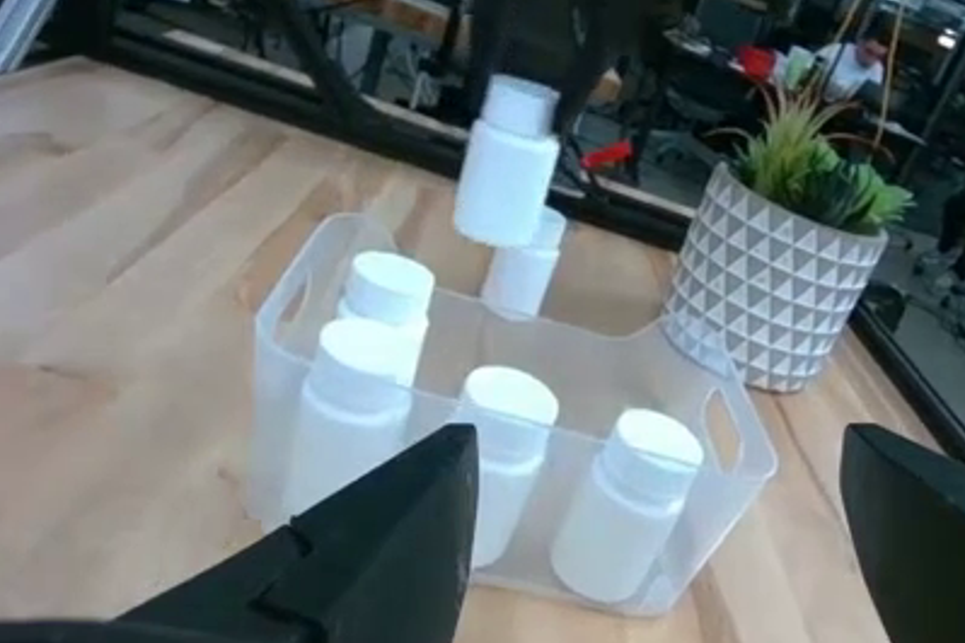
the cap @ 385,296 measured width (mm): 29
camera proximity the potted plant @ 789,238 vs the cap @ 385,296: cap
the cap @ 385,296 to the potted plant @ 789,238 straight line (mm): 305
